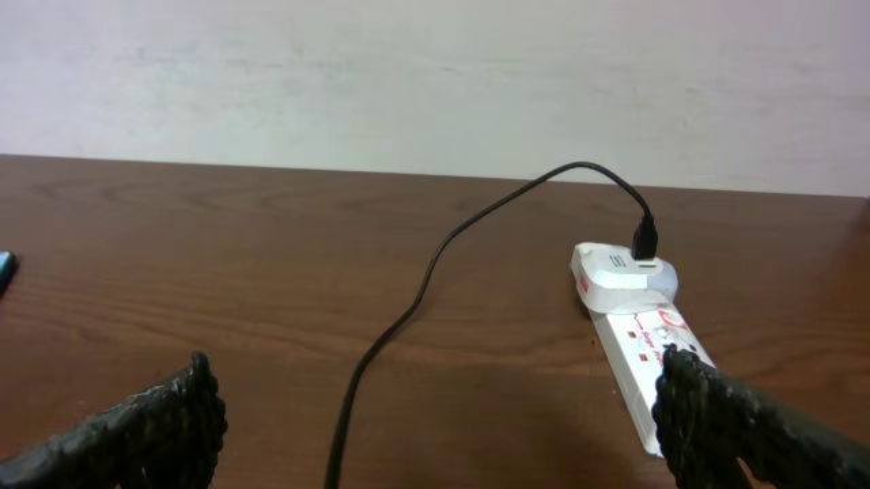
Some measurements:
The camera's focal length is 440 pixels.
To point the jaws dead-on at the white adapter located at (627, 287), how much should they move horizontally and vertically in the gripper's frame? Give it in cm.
14.1 right, 9.1 down

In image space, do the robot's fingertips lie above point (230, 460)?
yes

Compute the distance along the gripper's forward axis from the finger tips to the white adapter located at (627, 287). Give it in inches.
8.1

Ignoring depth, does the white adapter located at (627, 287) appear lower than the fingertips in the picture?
no

